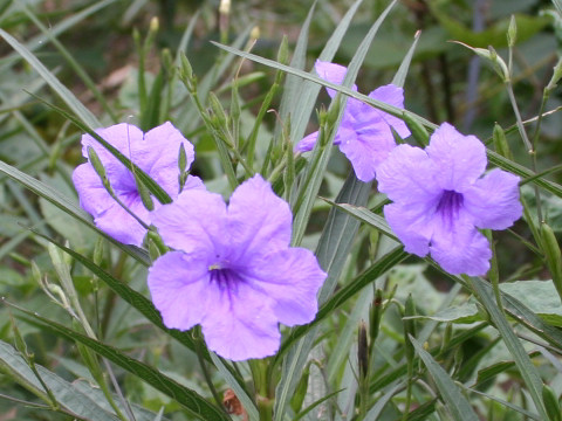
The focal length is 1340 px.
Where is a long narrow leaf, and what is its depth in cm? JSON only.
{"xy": [130, 297], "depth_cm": 39.0}
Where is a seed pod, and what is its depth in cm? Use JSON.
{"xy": [363, 351], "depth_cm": 40.8}
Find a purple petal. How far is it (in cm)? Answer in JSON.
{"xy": [258, 219], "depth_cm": 34.4}
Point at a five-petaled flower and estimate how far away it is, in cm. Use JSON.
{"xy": [233, 269], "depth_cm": 35.3}
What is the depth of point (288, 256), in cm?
34.5
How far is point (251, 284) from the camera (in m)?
0.35
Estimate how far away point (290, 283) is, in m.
0.34
